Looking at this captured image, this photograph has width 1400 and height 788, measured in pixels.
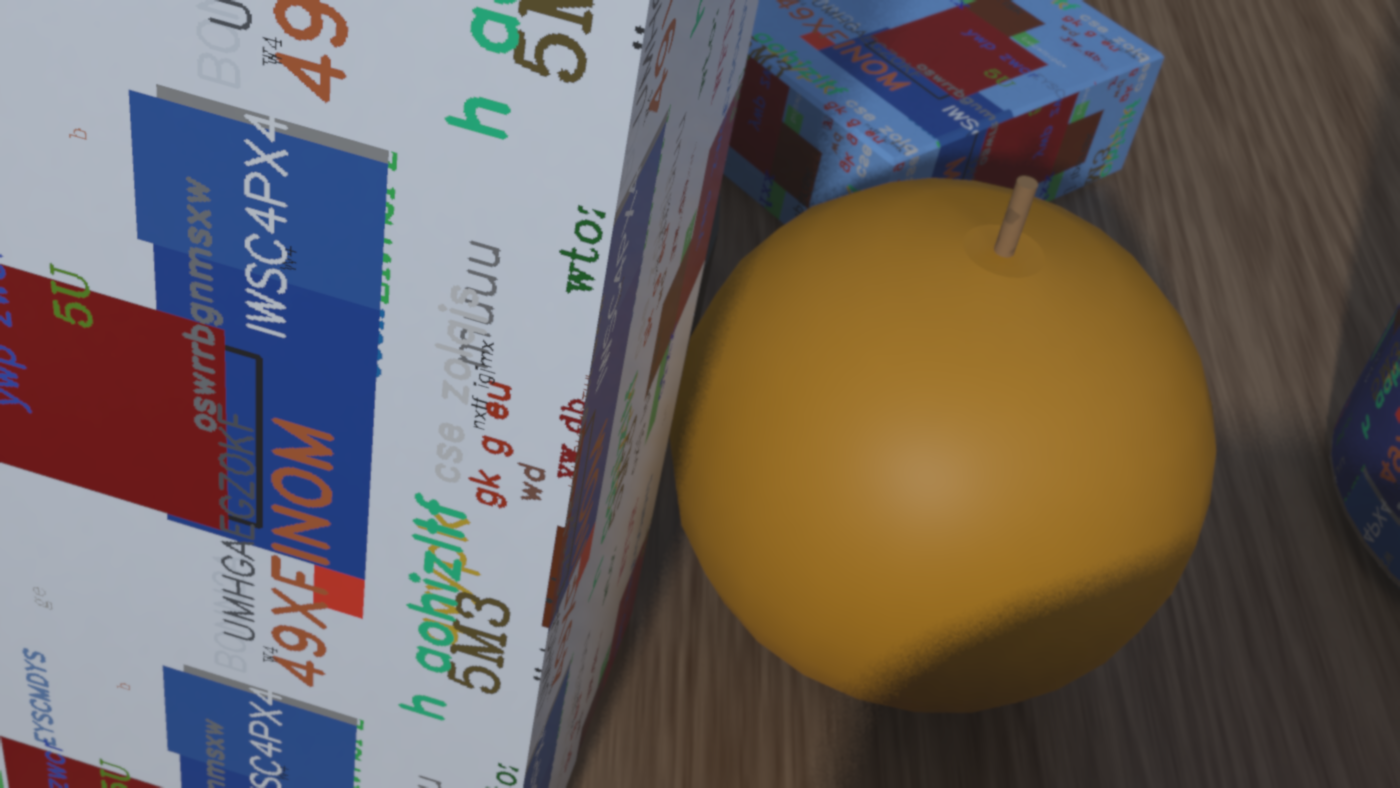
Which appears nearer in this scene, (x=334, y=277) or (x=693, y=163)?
(x=334, y=277)

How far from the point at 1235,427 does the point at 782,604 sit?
11.7 centimetres

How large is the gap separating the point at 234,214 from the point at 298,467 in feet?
0.088

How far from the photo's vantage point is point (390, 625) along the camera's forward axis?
0.173 meters

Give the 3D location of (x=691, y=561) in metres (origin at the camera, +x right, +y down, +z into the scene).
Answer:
(-0.001, 0.024, 0.264)

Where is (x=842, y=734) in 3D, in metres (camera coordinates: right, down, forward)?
(0.019, 0.045, 0.245)

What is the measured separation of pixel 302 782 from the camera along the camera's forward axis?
19.4cm

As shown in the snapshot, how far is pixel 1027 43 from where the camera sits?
33.2cm

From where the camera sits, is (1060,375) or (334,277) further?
(1060,375)

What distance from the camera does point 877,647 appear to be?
0.218 meters

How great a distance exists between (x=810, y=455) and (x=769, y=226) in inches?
4.67

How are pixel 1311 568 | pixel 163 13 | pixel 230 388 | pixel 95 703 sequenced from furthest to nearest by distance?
pixel 1311 568 > pixel 95 703 > pixel 230 388 > pixel 163 13

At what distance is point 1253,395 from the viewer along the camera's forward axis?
312 millimetres

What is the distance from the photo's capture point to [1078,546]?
21.1 centimetres

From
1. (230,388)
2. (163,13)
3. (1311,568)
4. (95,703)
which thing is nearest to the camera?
(163,13)

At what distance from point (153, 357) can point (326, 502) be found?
0.020 m

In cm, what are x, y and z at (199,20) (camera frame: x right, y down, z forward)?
(-3.6, -2.7, 13.4)

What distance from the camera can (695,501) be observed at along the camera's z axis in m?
0.229

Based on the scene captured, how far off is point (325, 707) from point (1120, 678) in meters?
0.124

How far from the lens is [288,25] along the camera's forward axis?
132 mm

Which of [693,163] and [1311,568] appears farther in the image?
[1311,568]

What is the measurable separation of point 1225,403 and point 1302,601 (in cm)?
4.4

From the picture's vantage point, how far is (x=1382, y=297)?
1.113ft
